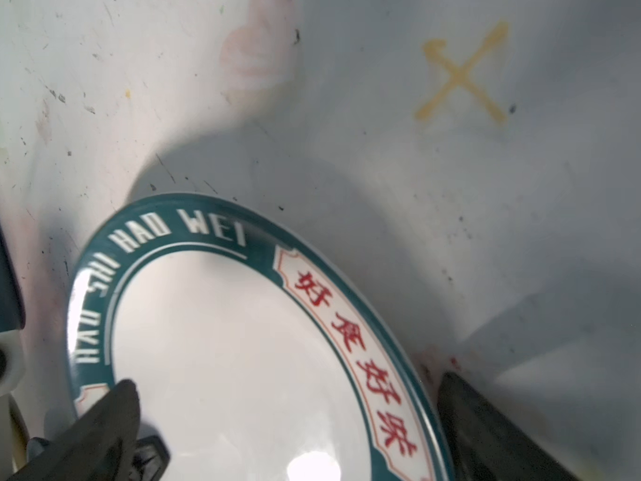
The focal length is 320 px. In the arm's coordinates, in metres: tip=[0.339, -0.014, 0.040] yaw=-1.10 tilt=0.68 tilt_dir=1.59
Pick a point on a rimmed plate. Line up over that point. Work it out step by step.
Rimmed plate: pixel (267, 366)
Spot straight below the gripper: (317, 353)
Error right in the picture ≈ -0.022 m
Error up in the picture ≈ -0.015 m
Picture right, in the arm's axes = (cos(yaw), sin(yaw)) = (cos(-1.10), sin(-1.10)) = (0.454, -0.891)
Picture up, in the arm's axes = (-sin(yaw), cos(yaw)) = (0.891, 0.454)
Move = error right × picture right + error up × picture up = -0.022 × (0.454, -0.891) + (-0.015) × (0.891, 0.454) = (-0.023, 0.013) m
Goal = tip + move = (0.339, -0.014) + (-0.023, 0.013) = (0.316, -0.001) m
Length of the move = √((-0.023)² + 0.013²) = 0.026 m
Lined up before moving (within 0.02 m)? 0.026 ≥ 0.02, so no
